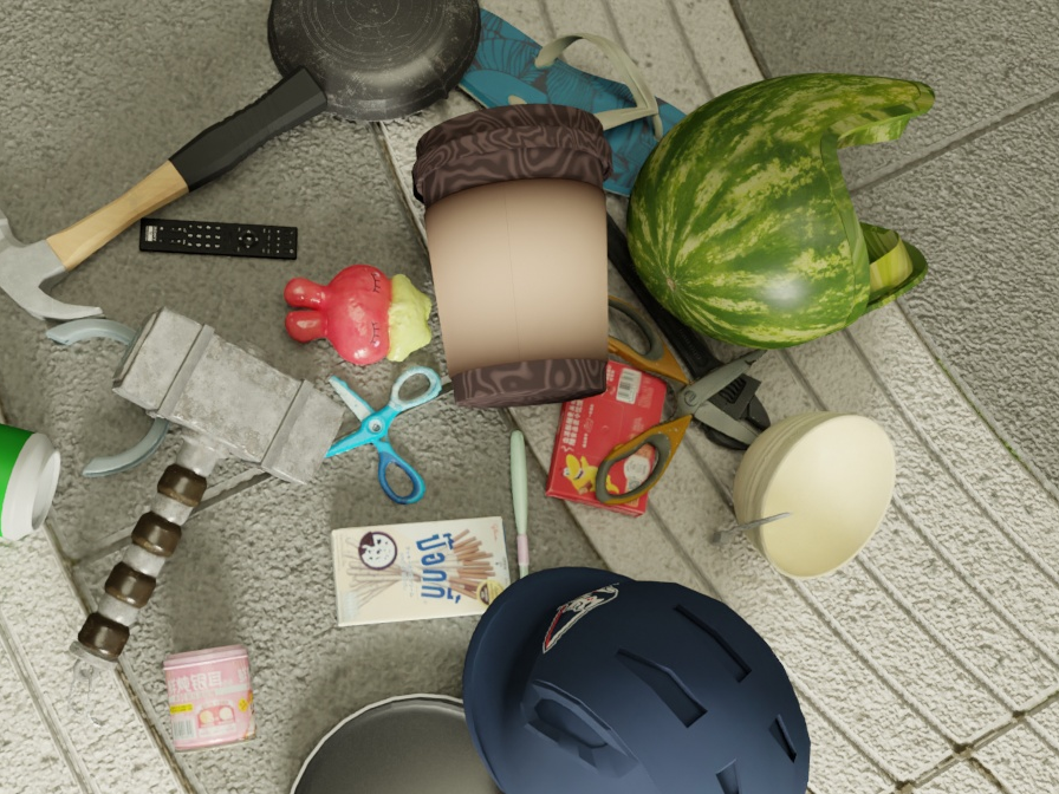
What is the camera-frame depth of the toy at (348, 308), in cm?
95.7
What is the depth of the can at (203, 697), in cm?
86.4
